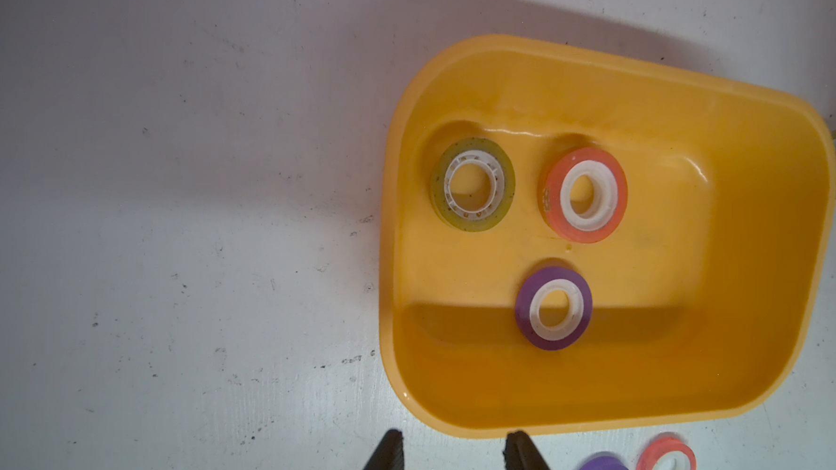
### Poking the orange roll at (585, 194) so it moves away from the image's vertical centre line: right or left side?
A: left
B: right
A

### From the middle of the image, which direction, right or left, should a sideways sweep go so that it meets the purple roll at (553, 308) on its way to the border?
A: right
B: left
A

